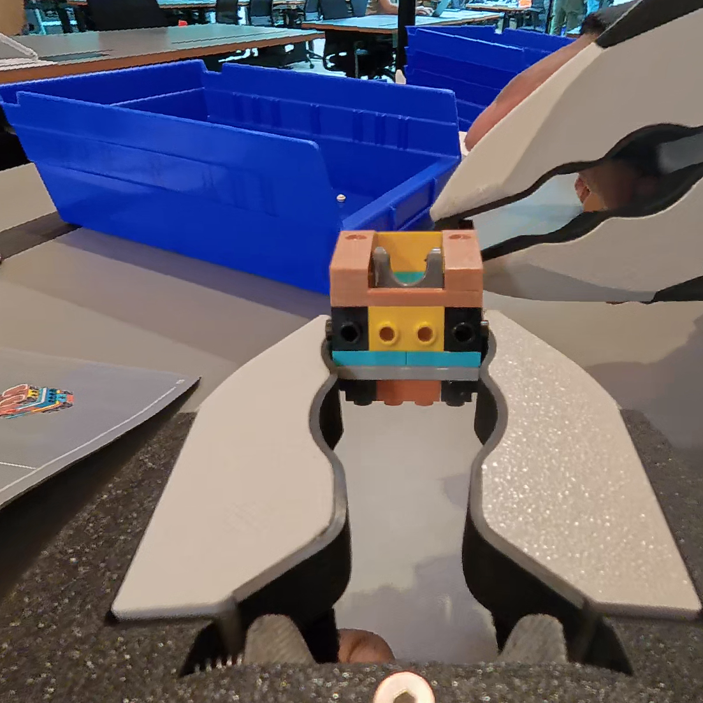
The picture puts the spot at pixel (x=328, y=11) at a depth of 4350 mm.
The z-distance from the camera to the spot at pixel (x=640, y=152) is 160 mm.
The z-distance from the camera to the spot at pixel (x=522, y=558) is 65 mm.
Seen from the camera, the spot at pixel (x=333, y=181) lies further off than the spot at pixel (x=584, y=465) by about 446 mm.
